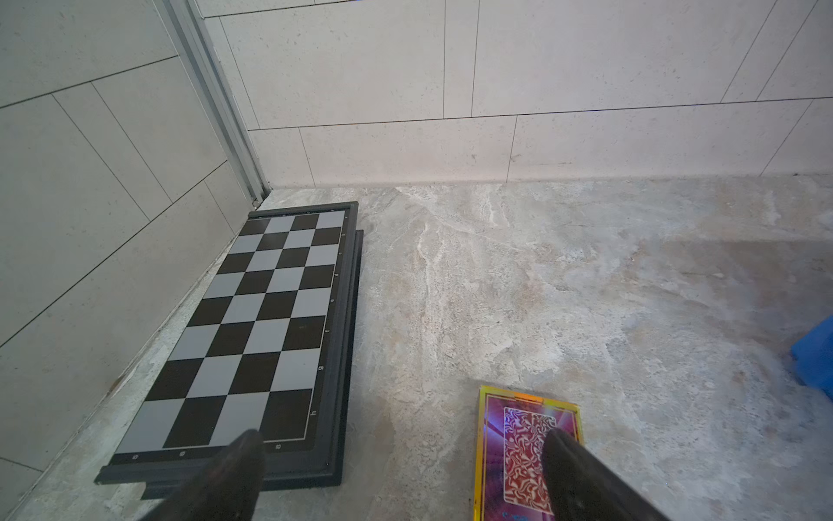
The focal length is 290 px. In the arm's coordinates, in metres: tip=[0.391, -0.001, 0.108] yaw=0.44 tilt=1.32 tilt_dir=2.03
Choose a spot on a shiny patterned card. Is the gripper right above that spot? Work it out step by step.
Shiny patterned card: pixel (527, 450)
Going straight down, the gripper lands at: (424, 506)
Gap right in the image ≈ 0.059 m
Gap up in the image ≈ 0.019 m
Image right, in the arm's axes = (cos(yaw), sin(yaw)) = (cos(0.44), sin(0.44)) = (0.905, 0.426)
Image up, in the arm's axes = (-sin(yaw), cos(yaw)) = (-0.426, 0.905)
Move = gap right × image right + gap up × image up = 0.059 × (0.905, 0.426) + 0.019 × (-0.426, 0.905) = (0.045, 0.042) m
New position = tip + move = (0.391, -0.001) + (0.045, 0.042) = (0.436, 0.041) m
Distance to move = √(0.045² + 0.042²) = 0.062 m
Lined up (within 0.02 m)? 0.062 ≥ 0.02, so no
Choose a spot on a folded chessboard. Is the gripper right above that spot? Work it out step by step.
Folded chessboard: pixel (261, 325)
Going straight down, the gripper lands at: (424, 506)
Gap right in the image ≈ -0.115 m
Gap up in the image ≈ 0.097 m
Image right, in the arm's axes = (cos(yaw), sin(yaw)) = (cos(0.44), sin(0.44)) = (0.905, 0.426)
Image up, in the arm's axes = (-sin(yaw), cos(yaw)) = (-0.426, 0.905)
Move = gap right × image right + gap up × image up = -0.115 × (0.905, 0.426) + 0.097 × (-0.426, 0.905) = (-0.145, 0.039) m
New position = tip + move = (0.391, -0.001) + (-0.145, 0.039) = (0.246, 0.038) m
Distance to move = √((-0.145)² + 0.039²) = 0.150 m
Lined up (within 0.02 m)? 0.150 ≥ 0.02, so no
